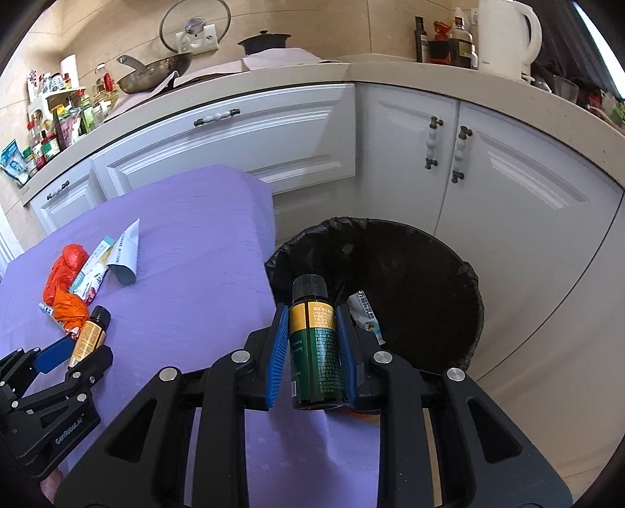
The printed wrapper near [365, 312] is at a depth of 374 mm.
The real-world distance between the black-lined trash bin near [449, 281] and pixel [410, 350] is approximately 118 mm.
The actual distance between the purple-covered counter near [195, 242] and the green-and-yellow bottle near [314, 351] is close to 181 mm.
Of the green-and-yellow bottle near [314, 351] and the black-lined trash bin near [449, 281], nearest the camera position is the green-and-yellow bottle.
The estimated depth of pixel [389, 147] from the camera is 586 mm.
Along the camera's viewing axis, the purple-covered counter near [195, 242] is 224 mm out.
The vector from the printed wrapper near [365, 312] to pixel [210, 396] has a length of 341 mm.
